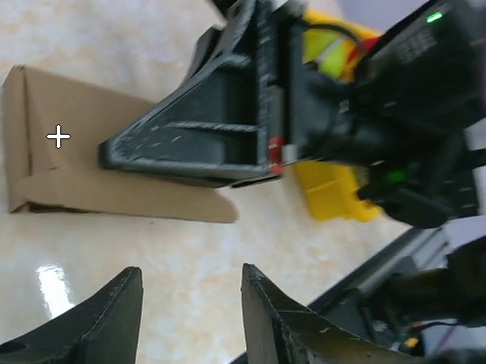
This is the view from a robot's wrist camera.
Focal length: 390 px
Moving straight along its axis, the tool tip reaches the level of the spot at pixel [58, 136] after 0.08 metres.
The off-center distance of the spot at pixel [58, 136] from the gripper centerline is 0.07 metres to the left.
